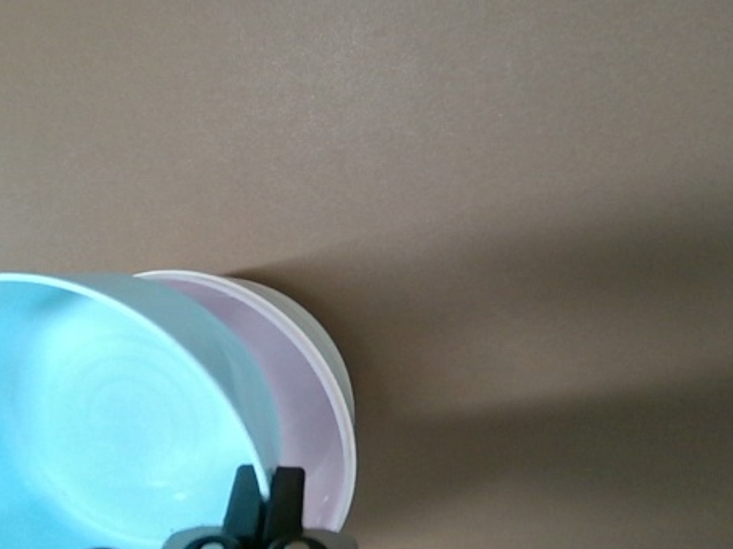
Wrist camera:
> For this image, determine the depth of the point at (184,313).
152 mm.
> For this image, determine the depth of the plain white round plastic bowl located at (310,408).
235 mm.
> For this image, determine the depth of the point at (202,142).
238 mm.
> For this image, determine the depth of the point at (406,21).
216 mm.
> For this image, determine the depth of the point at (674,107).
204 mm.
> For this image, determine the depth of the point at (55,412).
184 mm.
